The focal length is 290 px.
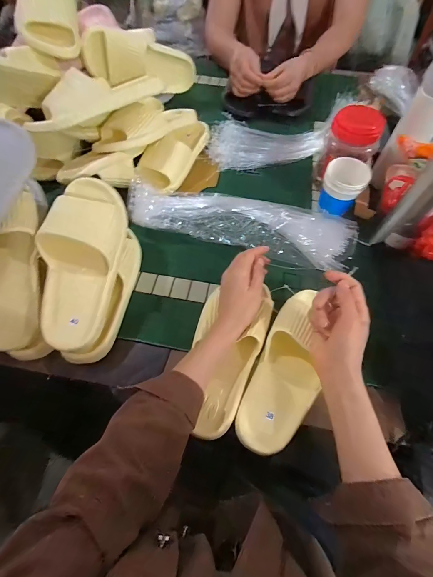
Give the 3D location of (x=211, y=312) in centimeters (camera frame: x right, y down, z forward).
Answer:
(-0.8, 3.8, 44.1)

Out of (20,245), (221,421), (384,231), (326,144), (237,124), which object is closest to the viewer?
(221,421)

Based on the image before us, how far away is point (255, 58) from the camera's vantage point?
70.3cm

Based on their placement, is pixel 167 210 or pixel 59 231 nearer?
pixel 59 231

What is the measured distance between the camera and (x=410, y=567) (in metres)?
0.26

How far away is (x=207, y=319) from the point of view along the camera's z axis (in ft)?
1.43

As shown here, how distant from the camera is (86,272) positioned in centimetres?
41.8

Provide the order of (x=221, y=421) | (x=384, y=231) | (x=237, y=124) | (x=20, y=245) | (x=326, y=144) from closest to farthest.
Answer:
(x=221, y=421) < (x=20, y=245) < (x=384, y=231) < (x=326, y=144) < (x=237, y=124)

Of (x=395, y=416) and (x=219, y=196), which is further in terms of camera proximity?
(x=219, y=196)

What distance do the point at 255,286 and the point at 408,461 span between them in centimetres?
97.4

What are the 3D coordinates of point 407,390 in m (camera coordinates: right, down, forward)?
(0.262, 0.140, 0.391)

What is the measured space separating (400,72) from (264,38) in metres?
0.44

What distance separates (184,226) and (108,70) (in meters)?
0.41

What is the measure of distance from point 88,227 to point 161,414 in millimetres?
280

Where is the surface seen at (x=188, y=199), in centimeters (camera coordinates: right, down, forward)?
(-5.4, -17.4, 55.6)

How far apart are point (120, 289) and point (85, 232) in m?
0.10

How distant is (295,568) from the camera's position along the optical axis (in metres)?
0.30

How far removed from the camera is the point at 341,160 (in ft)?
1.65

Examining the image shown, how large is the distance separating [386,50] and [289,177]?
0.98 metres

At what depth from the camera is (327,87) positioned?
76.8 cm

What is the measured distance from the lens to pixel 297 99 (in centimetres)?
74.2

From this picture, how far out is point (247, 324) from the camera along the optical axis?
40.2cm

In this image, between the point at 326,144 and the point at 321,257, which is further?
the point at 326,144
